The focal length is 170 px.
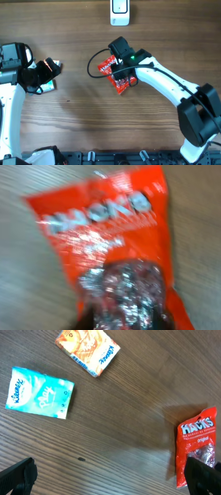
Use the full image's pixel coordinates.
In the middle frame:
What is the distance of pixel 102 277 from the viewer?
118 millimetres

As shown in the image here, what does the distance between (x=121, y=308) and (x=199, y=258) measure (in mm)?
92

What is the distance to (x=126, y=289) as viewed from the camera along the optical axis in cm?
11.1

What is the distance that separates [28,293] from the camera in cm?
17.5

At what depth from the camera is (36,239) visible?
0.168m

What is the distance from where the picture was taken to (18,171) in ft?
0.539

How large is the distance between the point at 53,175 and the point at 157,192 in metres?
0.098

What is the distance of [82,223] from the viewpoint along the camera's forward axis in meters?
0.127

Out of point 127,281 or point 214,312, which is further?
point 214,312

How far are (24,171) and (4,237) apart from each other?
67mm

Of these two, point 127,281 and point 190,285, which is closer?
point 127,281

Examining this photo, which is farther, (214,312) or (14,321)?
(14,321)

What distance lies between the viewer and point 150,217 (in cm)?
12.4

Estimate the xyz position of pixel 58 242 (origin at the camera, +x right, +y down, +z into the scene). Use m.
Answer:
(-0.040, -0.004, 0.131)

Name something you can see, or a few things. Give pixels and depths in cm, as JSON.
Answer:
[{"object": "bag", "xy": [109, 250], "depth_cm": 12.2}]

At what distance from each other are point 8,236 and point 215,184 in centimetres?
20.2

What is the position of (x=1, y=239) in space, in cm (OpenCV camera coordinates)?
(-10.8, -0.8, 17.3)

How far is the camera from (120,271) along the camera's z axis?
4.58 inches
